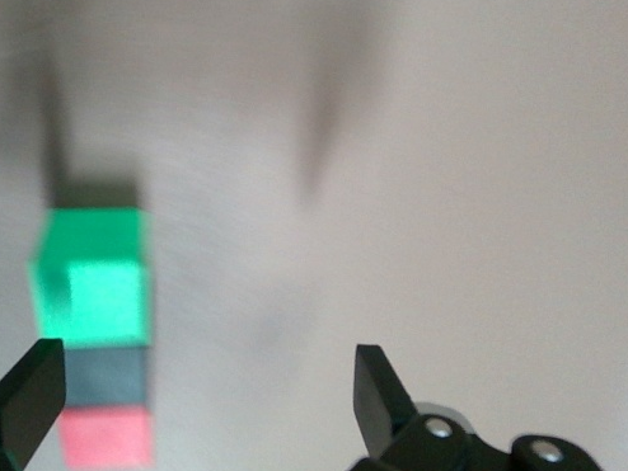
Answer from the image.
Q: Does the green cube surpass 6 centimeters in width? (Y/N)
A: N.
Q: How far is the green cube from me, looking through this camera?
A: About 15.5 centimeters.
